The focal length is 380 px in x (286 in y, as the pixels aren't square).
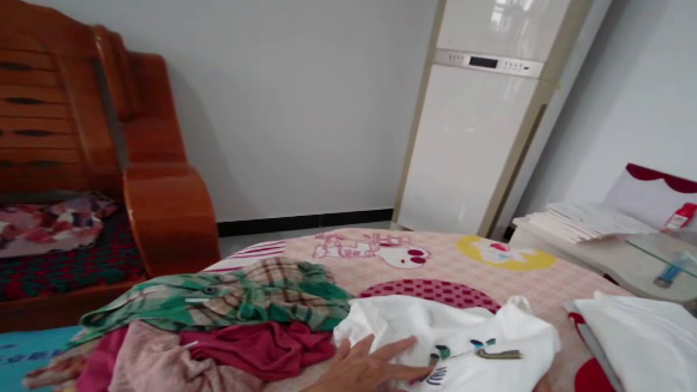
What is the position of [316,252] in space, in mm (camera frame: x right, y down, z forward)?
(-59, 144, 729)

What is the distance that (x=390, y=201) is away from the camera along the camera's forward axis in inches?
72.13

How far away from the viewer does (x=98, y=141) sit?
1217mm

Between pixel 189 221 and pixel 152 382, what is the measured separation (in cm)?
54.7

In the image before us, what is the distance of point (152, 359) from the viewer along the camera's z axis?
0.382 meters

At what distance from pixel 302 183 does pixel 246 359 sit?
133.7 centimetres

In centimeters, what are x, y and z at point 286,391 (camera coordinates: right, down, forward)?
(-7.1, 28.9, 40.0)

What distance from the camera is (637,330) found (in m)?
0.436

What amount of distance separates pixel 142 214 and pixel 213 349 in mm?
535

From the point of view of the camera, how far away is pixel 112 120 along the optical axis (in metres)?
1.225

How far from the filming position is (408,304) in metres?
0.523

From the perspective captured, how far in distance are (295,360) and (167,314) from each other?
15.9 centimetres

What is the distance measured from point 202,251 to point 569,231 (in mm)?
984

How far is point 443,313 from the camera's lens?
0.516 meters

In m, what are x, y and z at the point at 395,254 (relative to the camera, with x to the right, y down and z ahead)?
(0.096, 0.156, 0.739)

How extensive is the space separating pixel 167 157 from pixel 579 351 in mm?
1255

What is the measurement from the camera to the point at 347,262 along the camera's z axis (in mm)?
691

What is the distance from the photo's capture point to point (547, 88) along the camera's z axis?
1210 mm
